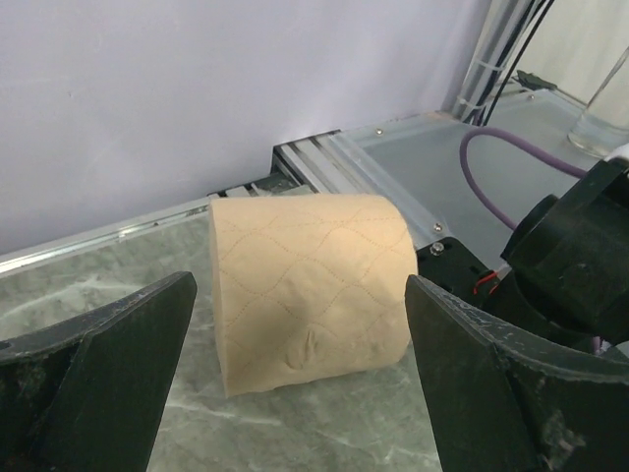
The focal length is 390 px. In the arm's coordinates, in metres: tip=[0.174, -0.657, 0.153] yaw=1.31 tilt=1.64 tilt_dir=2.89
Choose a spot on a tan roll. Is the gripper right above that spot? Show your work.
Tan roll: pixel (310, 290)
Going straight down, the gripper lands at: (296, 387)
Gap right in the picture: about 0.002 m
Gap up in the picture: about 0.027 m
Picture right, in the arm's axes = (cos(yaw), sin(yaw)) = (cos(1.31), sin(1.31)) = (0.258, 0.966)
Picture up, in the arm's axes = (-sin(yaw), cos(yaw)) = (-0.966, 0.258)
Move = gap right * picture right + gap up * picture up = 0.002 * (0.258, 0.966) + 0.027 * (-0.966, 0.258) = (-0.026, 0.009) m
Goal = tip + move = (0.174, -0.657) + (-0.026, 0.009) = (0.148, -0.648) m
Distance to move = sqrt((-0.026)^2 + 0.009^2) = 0.028 m
Lined up (within 0.02 m)? 0.028 >= 0.02, so no
